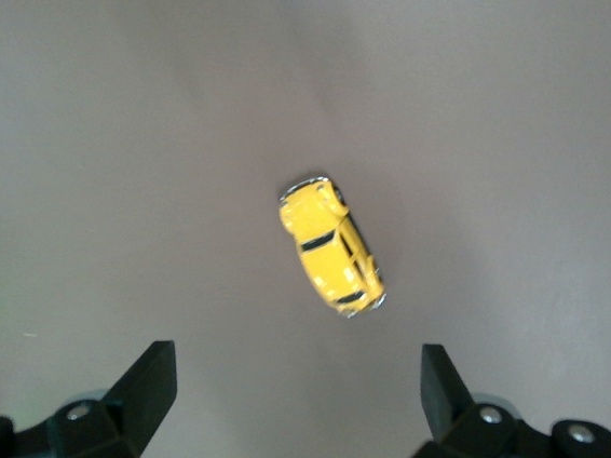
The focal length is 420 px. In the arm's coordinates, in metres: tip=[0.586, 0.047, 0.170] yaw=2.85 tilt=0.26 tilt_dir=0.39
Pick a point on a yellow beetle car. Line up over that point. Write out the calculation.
Yellow beetle car: at (340, 266)
Where the gripper would land: (357, 218)
Offset right in the image ≈ -0.007 m
Offset up in the image ≈ -0.025 m
Image right, in the arm's axes = (cos(yaw), sin(yaw)) = (cos(2.85), sin(2.85)) = (-0.958, 0.287)
Image up, in the arm's axes = (-sin(yaw), cos(yaw)) = (-0.287, -0.958)
Move = offset right × image right + offset up × image up = -0.007 × (-0.958, 0.287) + (-0.025) × (-0.287, -0.958) = (0.014, 0.022) m
Target = tip + move = (0.586, 0.047) + (0.014, 0.022) = (0.600, 0.069) m
Length of the move = √(0.014² + 0.022²) = 0.026 m
Lined up to begin with (within 0.02 m)? 0.026 ≥ 0.02, so no
